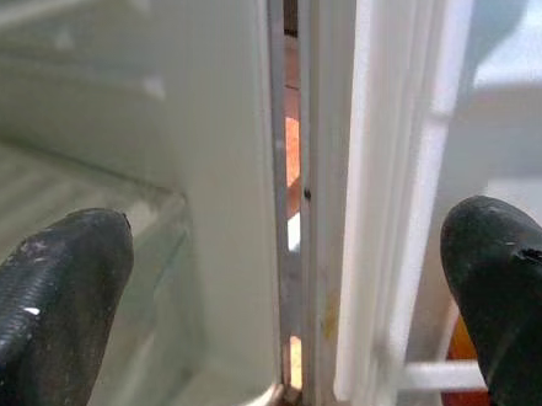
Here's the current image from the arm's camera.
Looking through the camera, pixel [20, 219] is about 367 mm away.
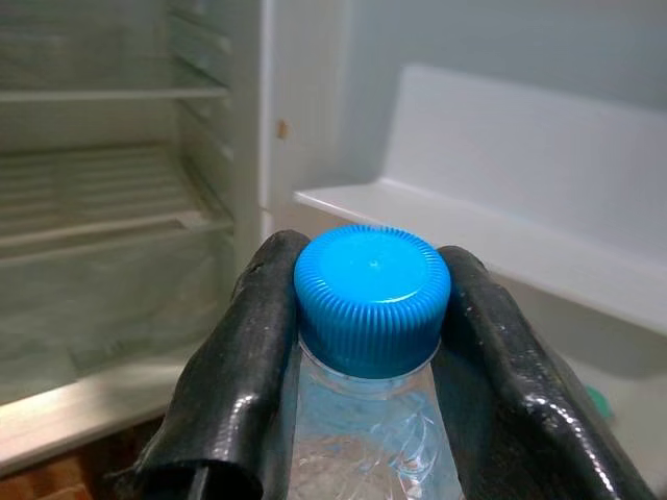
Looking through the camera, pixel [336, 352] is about 75 mm away.
